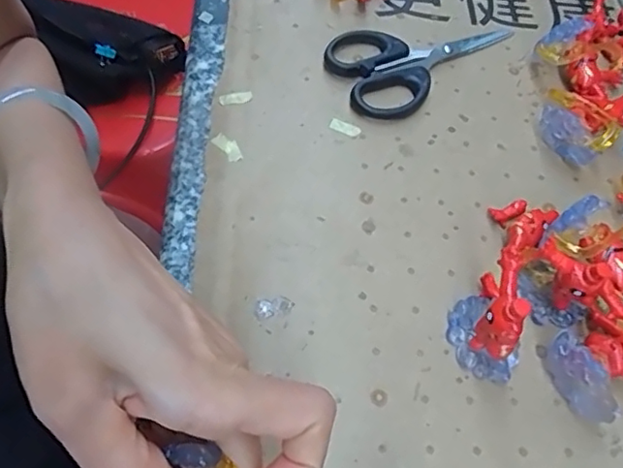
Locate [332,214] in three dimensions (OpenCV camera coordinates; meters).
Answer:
(0.011, -0.010, 0.291)

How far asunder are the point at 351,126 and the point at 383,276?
0.300 feet

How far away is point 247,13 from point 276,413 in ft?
0.86

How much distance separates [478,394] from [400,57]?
201mm

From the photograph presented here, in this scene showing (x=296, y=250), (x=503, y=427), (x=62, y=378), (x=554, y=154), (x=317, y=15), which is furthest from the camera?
(x=317, y=15)

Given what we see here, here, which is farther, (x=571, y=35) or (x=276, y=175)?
(x=571, y=35)

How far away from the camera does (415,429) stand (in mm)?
245

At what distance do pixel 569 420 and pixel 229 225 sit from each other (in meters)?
0.18

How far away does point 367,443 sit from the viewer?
24.1 cm

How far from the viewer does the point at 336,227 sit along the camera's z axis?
0.29 meters

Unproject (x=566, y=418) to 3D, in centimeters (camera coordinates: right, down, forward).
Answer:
(11.1, 8.0, 25.7)

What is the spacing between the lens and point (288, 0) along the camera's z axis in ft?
1.20

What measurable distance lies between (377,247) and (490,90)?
136 millimetres

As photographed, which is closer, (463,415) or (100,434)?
(100,434)

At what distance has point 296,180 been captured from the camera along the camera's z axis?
11.81 inches

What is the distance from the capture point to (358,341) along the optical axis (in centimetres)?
26.1

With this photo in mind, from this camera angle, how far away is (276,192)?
0.29 m

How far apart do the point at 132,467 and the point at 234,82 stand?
0.715ft

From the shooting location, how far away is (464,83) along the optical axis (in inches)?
13.61

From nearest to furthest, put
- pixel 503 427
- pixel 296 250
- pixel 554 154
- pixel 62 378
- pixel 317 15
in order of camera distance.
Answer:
1. pixel 62 378
2. pixel 503 427
3. pixel 296 250
4. pixel 554 154
5. pixel 317 15

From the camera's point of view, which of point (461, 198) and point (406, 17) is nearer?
point (461, 198)

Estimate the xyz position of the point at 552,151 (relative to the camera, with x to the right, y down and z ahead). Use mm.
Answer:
(139, -48, 328)

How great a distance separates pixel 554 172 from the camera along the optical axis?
0.32 meters
